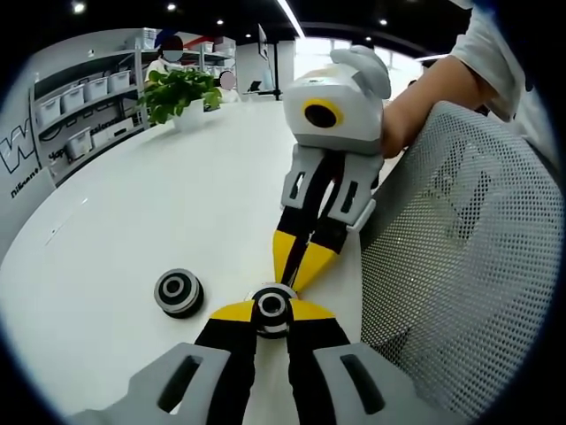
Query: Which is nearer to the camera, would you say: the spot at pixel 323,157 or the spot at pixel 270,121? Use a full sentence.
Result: Of the two, the spot at pixel 323,157 and the spot at pixel 270,121, the one nearest the camera is the spot at pixel 323,157.
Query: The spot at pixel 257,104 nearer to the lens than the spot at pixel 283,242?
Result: no
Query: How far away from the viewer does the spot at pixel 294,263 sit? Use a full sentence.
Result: In camera coordinates, the spot at pixel 294,263 has a depth of 15.0 cm.
